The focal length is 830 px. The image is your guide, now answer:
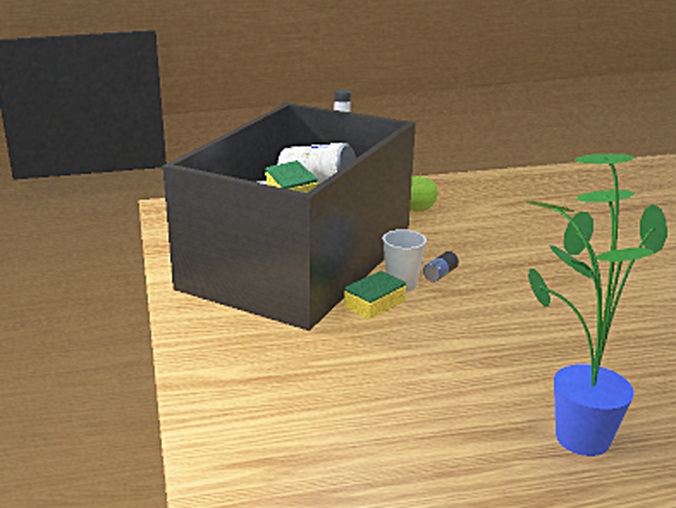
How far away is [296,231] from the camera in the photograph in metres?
1.191

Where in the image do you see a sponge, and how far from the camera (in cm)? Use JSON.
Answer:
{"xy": [291, 176], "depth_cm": 131.1}

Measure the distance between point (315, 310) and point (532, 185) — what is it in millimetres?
731

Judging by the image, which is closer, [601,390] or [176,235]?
[601,390]

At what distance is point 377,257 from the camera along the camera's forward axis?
4.729 ft

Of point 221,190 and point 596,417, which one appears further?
point 221,190

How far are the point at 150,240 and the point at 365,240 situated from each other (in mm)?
424

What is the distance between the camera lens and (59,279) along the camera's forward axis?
2717 mm

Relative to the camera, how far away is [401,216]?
1.502 metres

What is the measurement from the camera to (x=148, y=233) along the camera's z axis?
61.11 inches

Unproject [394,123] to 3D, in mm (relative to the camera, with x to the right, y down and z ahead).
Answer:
(97, -229, 1465)

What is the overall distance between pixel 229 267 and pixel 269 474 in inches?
15.77

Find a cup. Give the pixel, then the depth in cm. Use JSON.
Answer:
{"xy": [405, 259], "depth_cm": 133.5}

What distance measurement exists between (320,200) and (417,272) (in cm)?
25.4

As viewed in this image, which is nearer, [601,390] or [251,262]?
[601,390]

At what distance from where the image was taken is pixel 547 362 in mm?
1199

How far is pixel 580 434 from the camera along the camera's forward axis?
3.299 feet

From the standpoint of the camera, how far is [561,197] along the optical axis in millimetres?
1737

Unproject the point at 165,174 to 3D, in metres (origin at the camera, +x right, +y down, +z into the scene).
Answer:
(-0.267, -0.123, 1.264)
